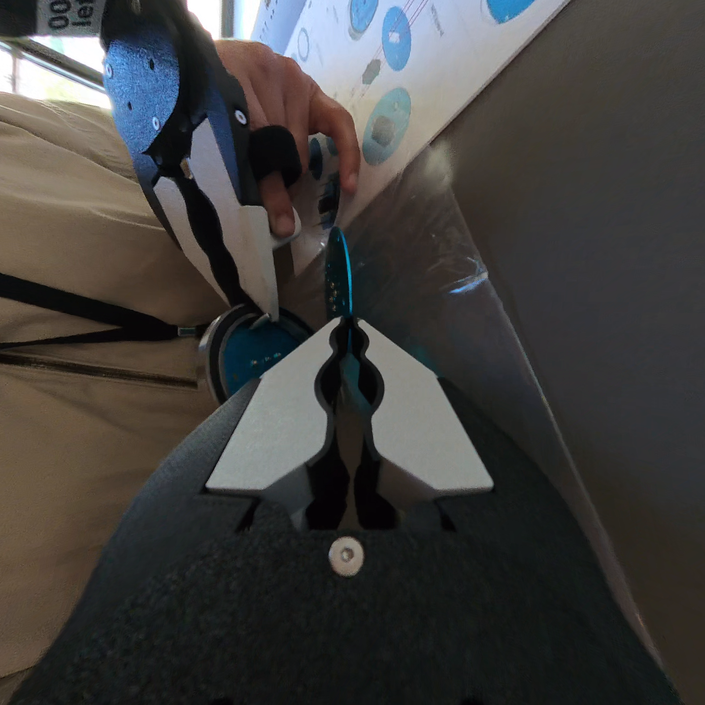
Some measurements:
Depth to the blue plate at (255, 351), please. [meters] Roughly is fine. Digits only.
0.17
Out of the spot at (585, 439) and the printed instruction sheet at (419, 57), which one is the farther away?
printed instruction sheet at (419, 57)
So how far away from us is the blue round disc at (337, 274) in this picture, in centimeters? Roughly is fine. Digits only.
16
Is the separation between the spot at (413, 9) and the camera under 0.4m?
Yes
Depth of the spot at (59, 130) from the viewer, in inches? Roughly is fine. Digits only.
10
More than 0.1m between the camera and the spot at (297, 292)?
Yes
